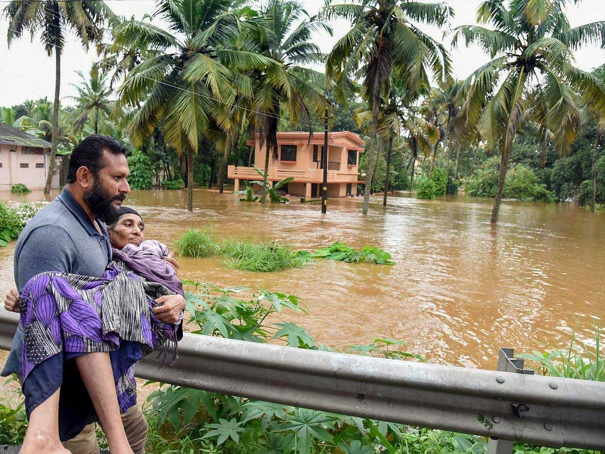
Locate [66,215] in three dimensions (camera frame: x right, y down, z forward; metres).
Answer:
(-0.89, -0.04, 1.85)

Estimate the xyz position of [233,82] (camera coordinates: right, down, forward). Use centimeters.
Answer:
(-296, -625, 2112)

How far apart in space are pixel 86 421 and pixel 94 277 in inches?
21.1

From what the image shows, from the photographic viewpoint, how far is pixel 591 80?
1736 cm

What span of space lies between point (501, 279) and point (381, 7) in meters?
14.6

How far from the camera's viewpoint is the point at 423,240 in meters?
15.9

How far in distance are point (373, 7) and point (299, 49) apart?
14.3ft

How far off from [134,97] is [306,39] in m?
9.57

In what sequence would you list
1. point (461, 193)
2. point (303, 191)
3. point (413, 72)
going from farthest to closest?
point (461, 193)
point (303, 191)
point (413, 72)

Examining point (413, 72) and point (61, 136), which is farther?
point (61, 136)

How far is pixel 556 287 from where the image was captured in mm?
10109

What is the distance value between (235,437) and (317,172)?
3015 centimetres

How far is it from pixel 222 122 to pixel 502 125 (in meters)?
11.6

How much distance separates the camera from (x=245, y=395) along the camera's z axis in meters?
2.33

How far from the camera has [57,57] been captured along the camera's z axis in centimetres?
2393

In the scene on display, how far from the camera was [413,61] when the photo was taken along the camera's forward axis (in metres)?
19.7

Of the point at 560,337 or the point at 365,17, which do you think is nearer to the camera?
the point at 560,337

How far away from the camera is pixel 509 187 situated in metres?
42.8

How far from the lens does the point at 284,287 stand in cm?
885

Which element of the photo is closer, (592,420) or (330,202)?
(592,420)

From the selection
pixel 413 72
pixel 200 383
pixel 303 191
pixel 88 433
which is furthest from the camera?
pixel 303 191

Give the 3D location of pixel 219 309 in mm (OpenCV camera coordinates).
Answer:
(-539, 531, 3173)

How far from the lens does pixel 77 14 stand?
73.3ft
